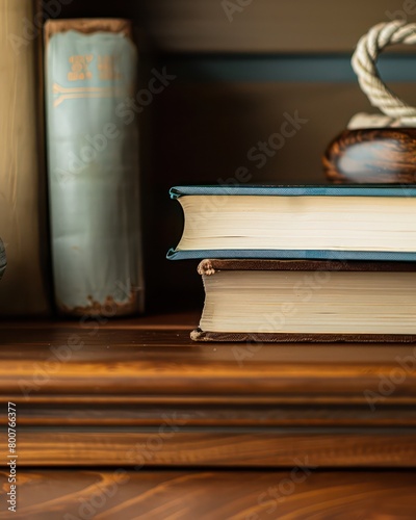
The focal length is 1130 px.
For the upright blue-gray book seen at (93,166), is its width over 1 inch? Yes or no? Yes.
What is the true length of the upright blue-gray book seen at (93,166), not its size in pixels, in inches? About 7.9 inches.
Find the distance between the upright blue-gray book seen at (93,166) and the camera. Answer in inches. About 30.3 inches.
